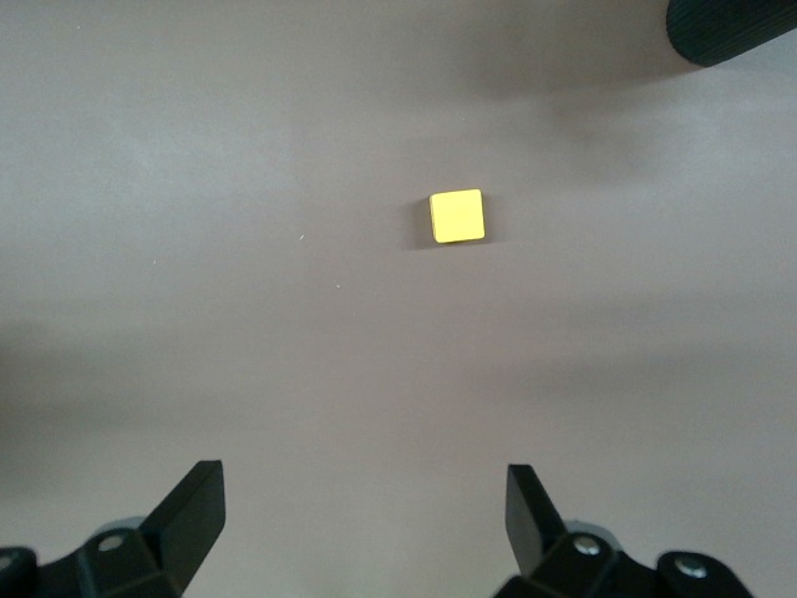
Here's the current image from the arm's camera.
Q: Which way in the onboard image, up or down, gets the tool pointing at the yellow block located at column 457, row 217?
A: Up in the wrist-cam view.
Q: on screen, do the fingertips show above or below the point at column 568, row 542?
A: In the image, the fingertips are above the point at column 568, row 542.
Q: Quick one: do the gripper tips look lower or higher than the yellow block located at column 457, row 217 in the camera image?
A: The gripper tips are lower in the camera image.
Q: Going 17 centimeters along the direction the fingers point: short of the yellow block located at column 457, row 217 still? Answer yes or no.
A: Yes
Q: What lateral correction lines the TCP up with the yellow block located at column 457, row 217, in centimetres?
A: Around 7.0 centimeters to the right.
